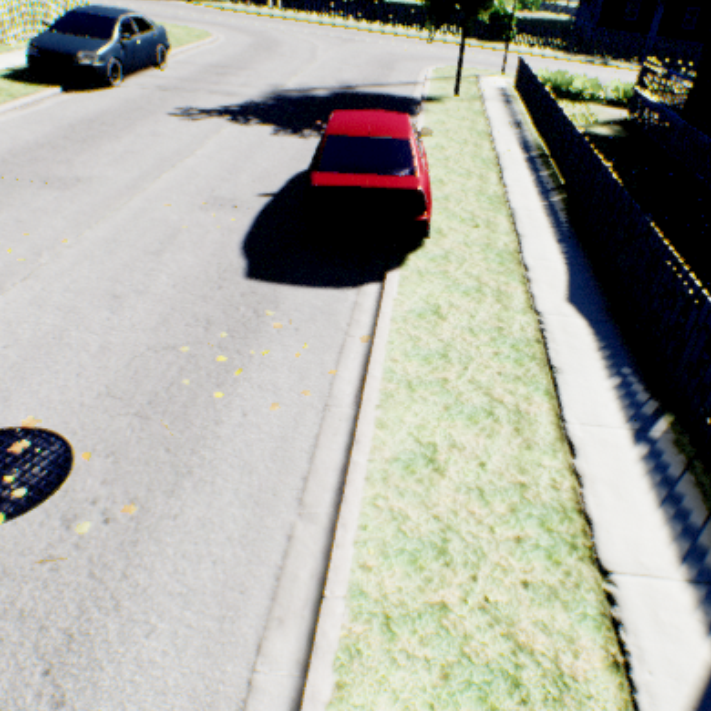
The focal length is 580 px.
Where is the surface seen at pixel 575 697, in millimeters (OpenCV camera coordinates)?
(1434, 2203, 3711)

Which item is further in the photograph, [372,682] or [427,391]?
[427,391]

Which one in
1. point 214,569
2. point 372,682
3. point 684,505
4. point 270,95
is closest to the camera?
point 372,682

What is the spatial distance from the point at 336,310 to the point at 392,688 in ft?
15.6

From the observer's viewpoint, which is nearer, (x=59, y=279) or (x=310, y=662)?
(x=310, y=662)

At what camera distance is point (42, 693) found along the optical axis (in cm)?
393

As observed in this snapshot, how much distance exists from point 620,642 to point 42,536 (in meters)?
4.29

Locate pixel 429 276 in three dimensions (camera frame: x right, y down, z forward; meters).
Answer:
(1.11, -1.16, 8.38)

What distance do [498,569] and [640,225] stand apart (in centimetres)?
572

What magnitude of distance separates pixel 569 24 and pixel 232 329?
68309 mm

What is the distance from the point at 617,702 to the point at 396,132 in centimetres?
785

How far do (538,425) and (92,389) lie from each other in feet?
14.6

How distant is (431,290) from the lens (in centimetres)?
802

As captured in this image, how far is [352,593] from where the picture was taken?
432 cm

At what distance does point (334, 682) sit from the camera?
3825mm

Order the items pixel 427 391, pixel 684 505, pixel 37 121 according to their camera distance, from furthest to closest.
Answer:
1. pixel 37 121
2. pixel 427 391
3. pixel 684 505

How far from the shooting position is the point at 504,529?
15.6 ft

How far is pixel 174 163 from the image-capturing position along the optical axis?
1184cm

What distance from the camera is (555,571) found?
4.45 meters

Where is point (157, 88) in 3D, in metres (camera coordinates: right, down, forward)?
(-5.34, -7.44, 16.83)

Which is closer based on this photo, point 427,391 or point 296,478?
point 296,478

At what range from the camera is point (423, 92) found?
1960 cm

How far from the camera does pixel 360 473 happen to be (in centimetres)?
525
